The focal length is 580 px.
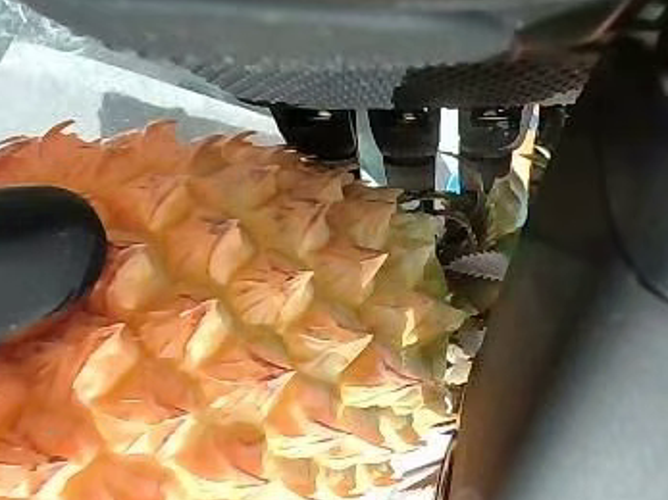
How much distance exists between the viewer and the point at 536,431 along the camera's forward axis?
0.211 ft

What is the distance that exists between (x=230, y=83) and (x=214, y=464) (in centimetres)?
6.4

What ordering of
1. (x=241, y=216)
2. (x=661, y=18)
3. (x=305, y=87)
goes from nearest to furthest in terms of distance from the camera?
(x=661, y=18) → (x=305, y=87) → (x=241, y=216)

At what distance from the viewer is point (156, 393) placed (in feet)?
0.358

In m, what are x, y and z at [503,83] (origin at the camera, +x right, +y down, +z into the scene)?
(0.025, -0.025, 0.085)

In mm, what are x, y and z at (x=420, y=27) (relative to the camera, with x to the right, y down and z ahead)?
(8, -21, 57)

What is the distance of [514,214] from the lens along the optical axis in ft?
0.468

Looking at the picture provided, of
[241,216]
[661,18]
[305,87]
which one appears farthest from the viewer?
[241,216]

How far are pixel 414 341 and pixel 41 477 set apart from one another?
6.9 cm

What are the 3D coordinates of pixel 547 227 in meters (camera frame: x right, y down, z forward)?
(0.023, -0.002, 0.062)

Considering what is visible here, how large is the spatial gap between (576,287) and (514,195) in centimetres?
9.1

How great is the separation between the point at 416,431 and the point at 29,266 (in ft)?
0.241

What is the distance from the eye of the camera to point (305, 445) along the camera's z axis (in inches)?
4.12

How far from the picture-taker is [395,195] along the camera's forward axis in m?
0.120

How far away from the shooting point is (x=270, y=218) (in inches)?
4.63

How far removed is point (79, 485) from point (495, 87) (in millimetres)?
101

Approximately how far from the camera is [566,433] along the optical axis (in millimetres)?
61

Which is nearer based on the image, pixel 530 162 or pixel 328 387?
pixel 328 387

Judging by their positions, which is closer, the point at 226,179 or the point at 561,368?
the point at 561,368

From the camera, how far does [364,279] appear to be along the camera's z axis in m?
0.107

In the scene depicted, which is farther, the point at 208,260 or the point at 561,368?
the point at 208,260

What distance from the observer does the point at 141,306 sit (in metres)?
0.115

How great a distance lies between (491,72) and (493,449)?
0.171 ft
